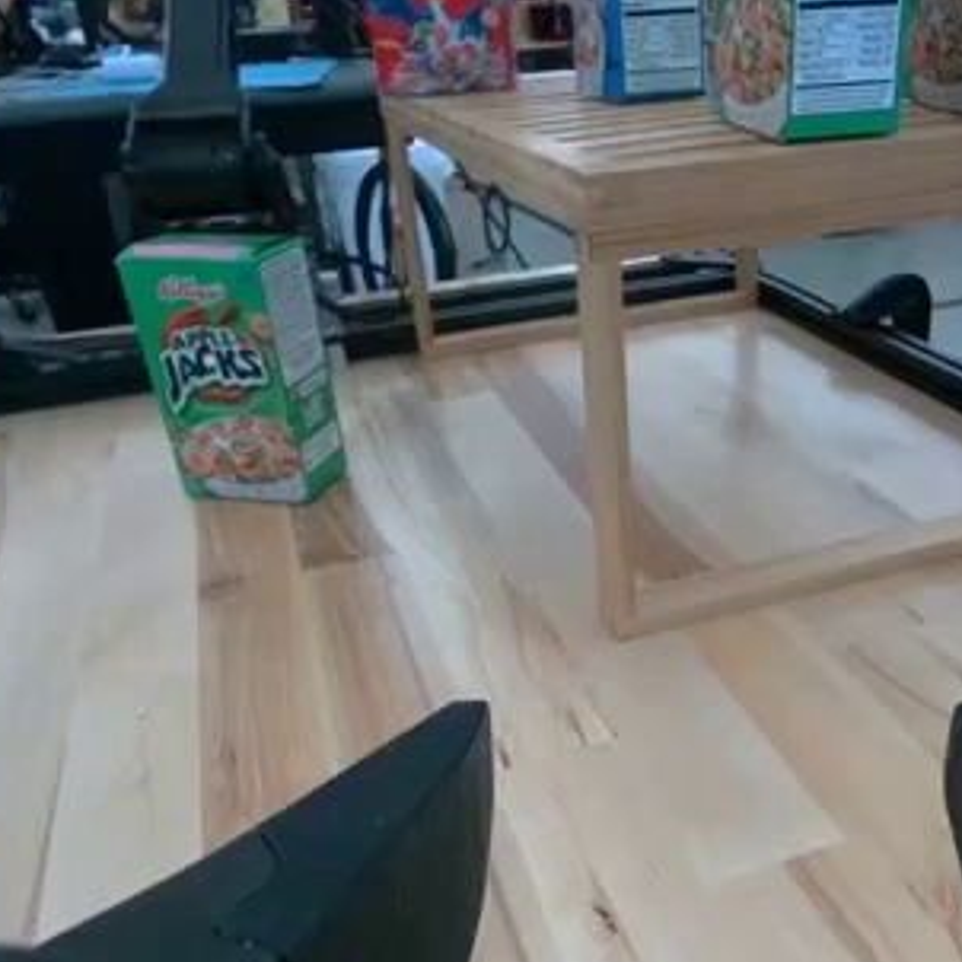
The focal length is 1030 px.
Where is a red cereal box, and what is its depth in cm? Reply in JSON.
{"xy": [450, 39], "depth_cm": 55.1}
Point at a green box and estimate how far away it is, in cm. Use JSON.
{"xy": [804, 46], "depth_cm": 32.3}
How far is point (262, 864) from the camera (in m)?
0.068
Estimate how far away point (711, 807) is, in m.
0.316
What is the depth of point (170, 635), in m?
0.416
